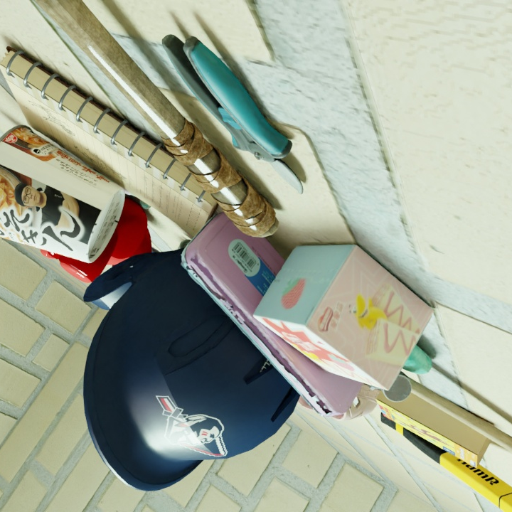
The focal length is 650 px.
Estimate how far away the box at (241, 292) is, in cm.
59.9
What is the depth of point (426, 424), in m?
0.777
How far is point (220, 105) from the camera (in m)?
0.397
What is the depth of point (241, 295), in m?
0.850
